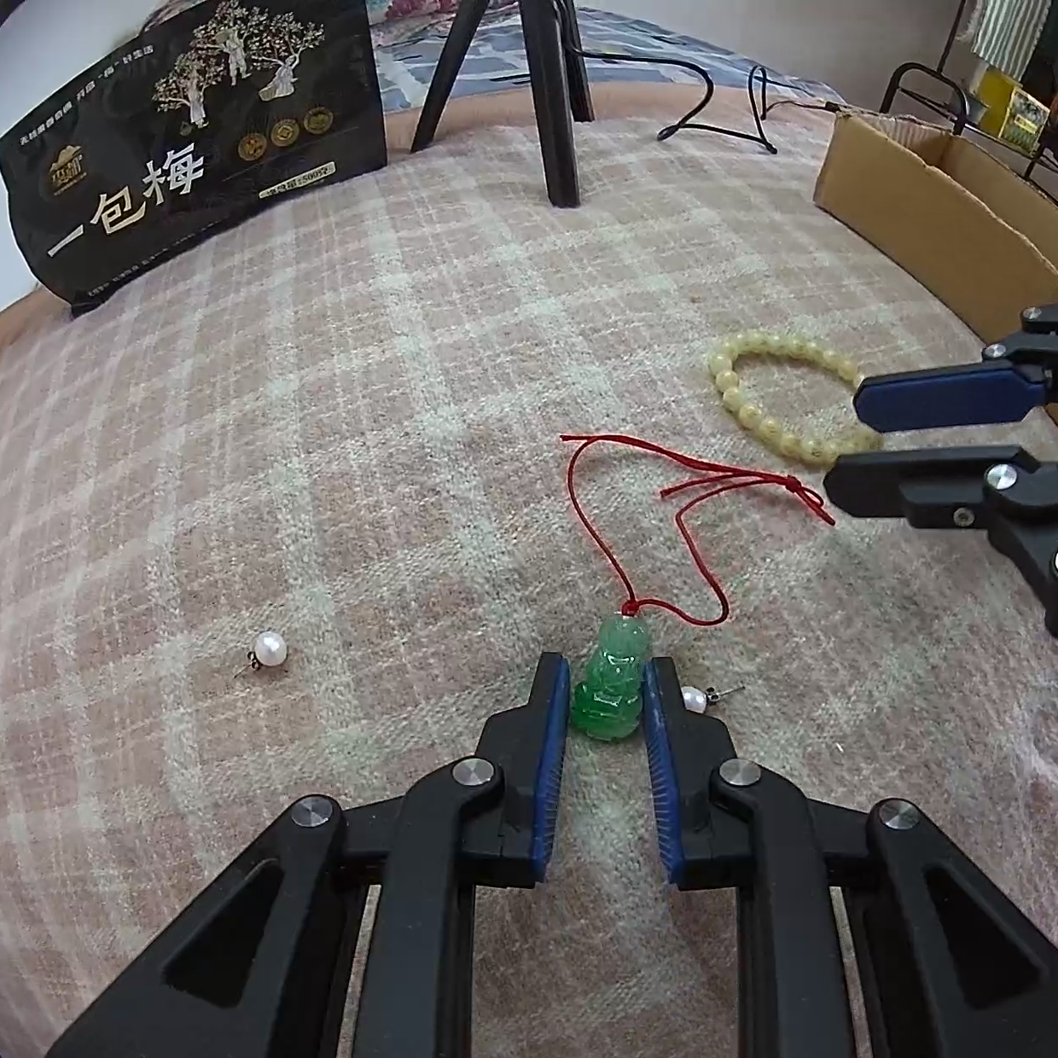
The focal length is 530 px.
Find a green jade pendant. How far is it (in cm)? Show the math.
Position in the image: (605, 710)
Edges: (602, 739), (619, 614)
Size in the image = √((619 − 602)² + (739 − 614)²) = 126 px
Actual size ≈ 2.9 cm
Depth = focal length × actual size ÷ size in the image = 530 × 2.9 ÷ 126 = 12.2 cm
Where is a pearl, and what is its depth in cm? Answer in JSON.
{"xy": [268, 648], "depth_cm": 11.0}
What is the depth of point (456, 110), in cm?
27.8
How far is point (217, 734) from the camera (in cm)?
9.9
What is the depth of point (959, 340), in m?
0.19
